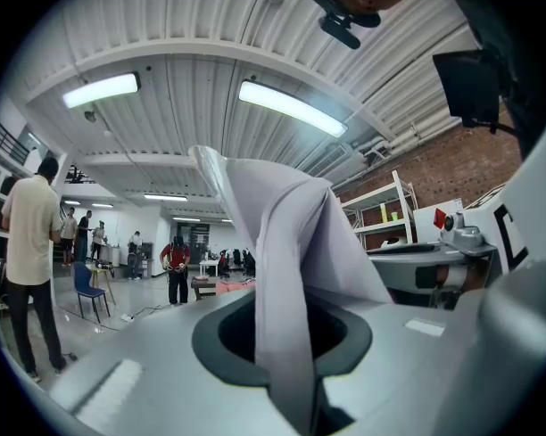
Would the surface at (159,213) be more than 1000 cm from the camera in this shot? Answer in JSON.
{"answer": false}

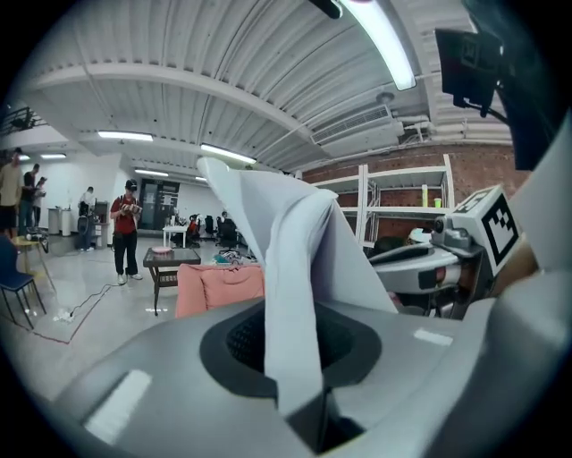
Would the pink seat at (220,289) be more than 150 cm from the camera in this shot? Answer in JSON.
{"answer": false}

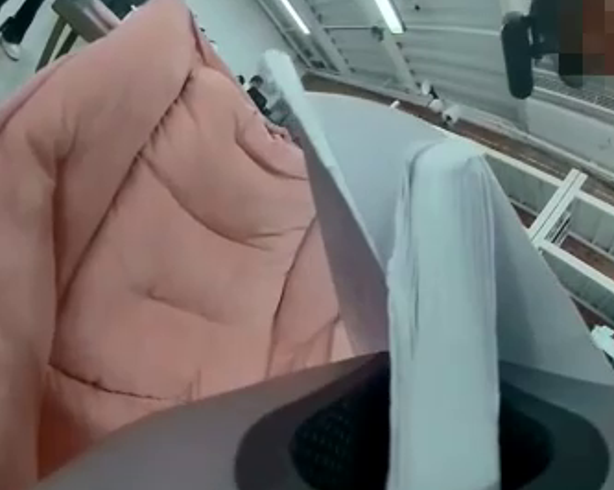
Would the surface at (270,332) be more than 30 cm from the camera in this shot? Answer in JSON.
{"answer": true}

